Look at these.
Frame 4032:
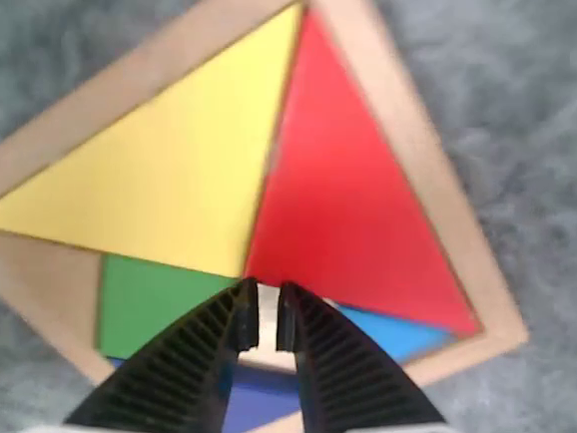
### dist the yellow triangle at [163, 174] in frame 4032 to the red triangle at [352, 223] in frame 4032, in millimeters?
48 mm

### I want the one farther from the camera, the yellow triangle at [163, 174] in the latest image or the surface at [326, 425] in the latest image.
the yellow triangle at [163, 174] in the latest image

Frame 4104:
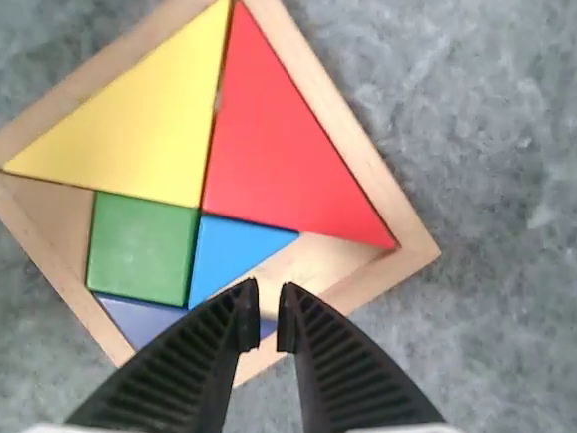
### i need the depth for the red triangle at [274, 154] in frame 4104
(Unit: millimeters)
152 mm

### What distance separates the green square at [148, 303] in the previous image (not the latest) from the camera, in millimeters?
124 mm

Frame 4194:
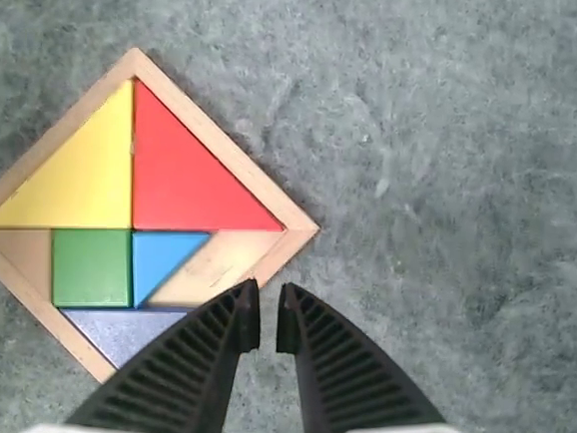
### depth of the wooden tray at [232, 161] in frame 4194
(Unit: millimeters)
207 mm

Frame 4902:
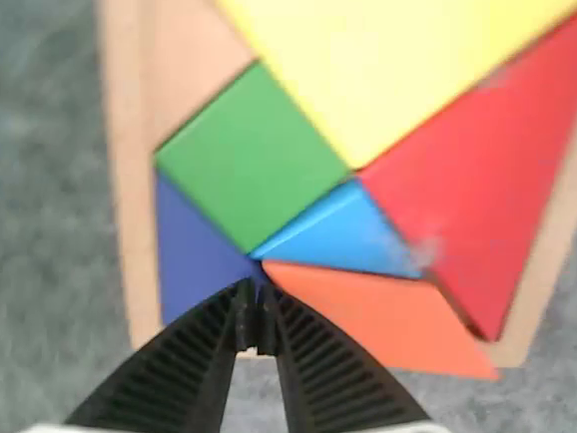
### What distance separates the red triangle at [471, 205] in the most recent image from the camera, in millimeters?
120 mm

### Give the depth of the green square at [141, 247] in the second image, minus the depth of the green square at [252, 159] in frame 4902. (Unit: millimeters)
44 mm

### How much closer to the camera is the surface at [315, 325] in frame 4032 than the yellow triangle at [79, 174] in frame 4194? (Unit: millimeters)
100 mm

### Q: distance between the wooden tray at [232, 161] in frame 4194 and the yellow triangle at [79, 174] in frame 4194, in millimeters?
70 mm

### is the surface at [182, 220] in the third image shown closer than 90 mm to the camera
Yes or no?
no

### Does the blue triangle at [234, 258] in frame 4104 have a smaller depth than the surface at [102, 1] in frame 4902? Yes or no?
no

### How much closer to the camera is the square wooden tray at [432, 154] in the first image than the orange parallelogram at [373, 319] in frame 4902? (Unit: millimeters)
26 mm

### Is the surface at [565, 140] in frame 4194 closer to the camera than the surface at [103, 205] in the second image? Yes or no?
no

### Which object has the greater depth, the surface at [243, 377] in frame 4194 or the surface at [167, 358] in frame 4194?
the surface at [243, 377] in frame 4194

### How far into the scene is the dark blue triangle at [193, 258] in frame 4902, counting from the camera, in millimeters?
127 mm

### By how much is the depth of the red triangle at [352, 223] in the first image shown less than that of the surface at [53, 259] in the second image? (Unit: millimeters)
46 mm

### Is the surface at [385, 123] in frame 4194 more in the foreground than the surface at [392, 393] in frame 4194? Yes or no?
no

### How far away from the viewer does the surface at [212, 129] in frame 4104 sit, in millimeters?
152 mm

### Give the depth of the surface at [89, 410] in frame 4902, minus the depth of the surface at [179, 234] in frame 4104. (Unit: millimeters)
-77 mm

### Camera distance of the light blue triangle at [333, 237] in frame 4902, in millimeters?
124 mm

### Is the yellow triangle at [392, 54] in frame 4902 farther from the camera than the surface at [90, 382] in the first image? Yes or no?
no

